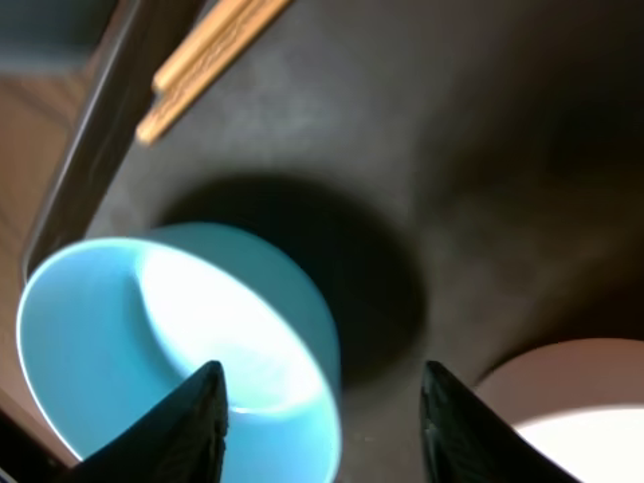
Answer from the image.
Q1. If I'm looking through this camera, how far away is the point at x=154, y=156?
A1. About 16.3 centimeters.

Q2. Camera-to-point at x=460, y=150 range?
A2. About 13.5 centimeters.

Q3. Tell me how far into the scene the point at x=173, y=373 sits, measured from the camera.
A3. About 20.0 centimeters.

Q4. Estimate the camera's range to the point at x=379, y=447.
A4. About 18.9 centimeters.

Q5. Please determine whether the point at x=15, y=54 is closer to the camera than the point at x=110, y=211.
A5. Yep.

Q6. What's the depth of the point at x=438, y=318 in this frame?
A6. About 15.8 centimeters.

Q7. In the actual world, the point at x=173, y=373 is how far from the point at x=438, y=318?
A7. About 12.3 centimeters.

